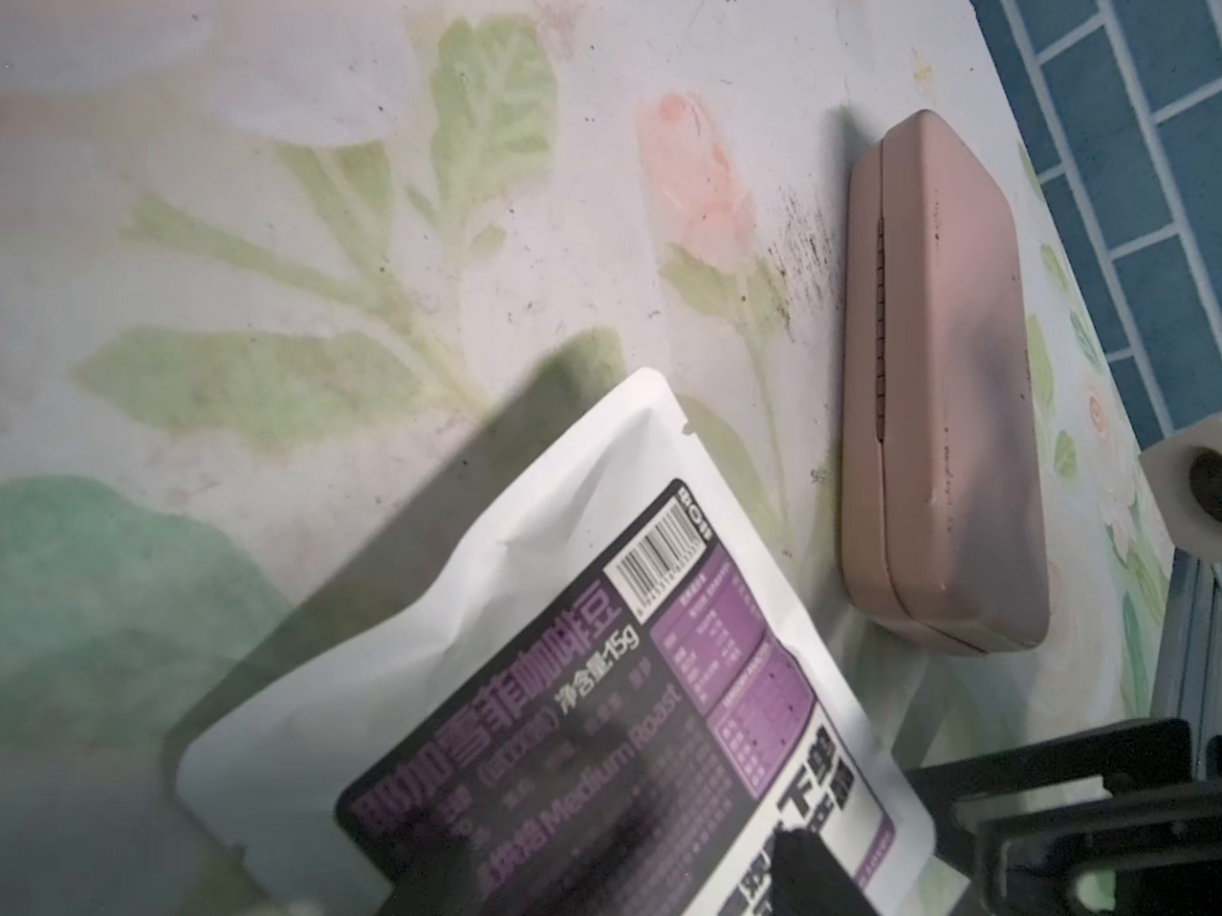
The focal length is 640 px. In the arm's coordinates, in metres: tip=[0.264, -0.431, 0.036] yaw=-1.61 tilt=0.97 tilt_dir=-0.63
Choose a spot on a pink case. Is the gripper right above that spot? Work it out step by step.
Pink case: pixel (938, 490)
Going straight down, the gripper lands at: (587, 831)
Gap right in the picture ≈ 0.097 m
Gap up in the picture ≈ 0.065 m
Picture right, in the arm's axes = (cos(yaw), sin(yaw)) = (cos(-1.61), sin(-1.61)) = (-0.039, -0.999)
Picture up, in the arm's axes = (-sin(yaw), cos(yaw)) = (0.999, -0.039)
Move = gap right · picture right + gap up · picture up = 0.097 · (-0.039, -0.999) + 0.065 · (0.999, -0.039) = (0.061, -0.099) m
New position = tip + move = (0.264, -0.431) + (0.061, -0.099) = (0.325, -0.530) m
Distance to move = √(0.061² + (-0.099)²) = 0.116 m
Lined up (within 0.02 m)? 0.116 ≥ 0.02, so no
